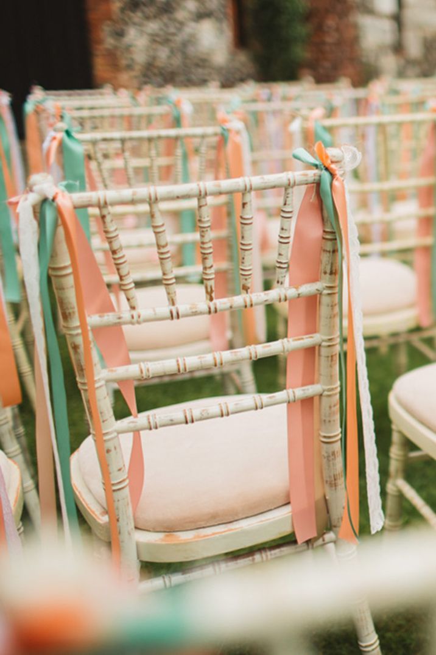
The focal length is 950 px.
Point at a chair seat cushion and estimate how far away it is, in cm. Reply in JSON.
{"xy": [206, 469], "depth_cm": 137.6}
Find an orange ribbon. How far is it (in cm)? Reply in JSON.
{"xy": [351, 367], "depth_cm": 127.2}
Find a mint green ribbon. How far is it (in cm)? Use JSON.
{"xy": [337, 232], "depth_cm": 120.4}
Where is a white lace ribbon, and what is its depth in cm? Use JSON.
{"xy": [363, 369], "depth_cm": 127.3}
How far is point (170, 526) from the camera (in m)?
1.317
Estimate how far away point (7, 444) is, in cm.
153.7
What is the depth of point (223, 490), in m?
1.336
